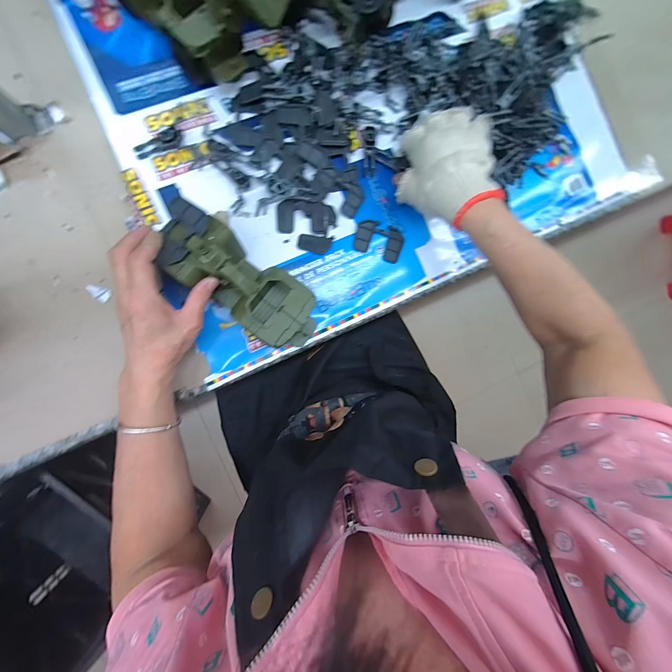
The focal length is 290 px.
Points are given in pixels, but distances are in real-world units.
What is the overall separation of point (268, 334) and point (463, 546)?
9.59 inches

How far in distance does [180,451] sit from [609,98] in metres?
1.172

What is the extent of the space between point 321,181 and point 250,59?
0.597 feet

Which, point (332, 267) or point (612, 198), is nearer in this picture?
point (332, 267)

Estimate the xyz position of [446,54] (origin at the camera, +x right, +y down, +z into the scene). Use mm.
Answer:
(158, -403, 418)

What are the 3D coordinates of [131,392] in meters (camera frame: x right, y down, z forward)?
(-0.207, 0.057, 0.296)

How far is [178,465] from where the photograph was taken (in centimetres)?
31.1

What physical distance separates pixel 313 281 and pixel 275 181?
0.131 meters

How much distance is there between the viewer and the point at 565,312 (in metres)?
0.288

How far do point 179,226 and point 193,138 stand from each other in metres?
0.147

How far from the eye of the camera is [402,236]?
40.6cm

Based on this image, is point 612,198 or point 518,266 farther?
point 612,198

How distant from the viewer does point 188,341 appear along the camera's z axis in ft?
1.025

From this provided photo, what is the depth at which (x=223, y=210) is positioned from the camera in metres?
0.376

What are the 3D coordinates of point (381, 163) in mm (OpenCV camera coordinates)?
(63, -241, 407)

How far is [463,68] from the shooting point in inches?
14.68

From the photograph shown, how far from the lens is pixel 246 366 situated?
377mm

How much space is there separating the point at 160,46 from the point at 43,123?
0.175 m

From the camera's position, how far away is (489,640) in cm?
13.3

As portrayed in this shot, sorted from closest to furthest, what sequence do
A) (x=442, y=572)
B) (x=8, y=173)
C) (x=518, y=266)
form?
(x=442, y=572) → (x=518, y=266) → (x=8, y=173)

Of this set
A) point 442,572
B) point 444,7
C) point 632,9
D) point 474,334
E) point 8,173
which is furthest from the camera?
point 474,334

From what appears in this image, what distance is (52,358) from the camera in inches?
13.65
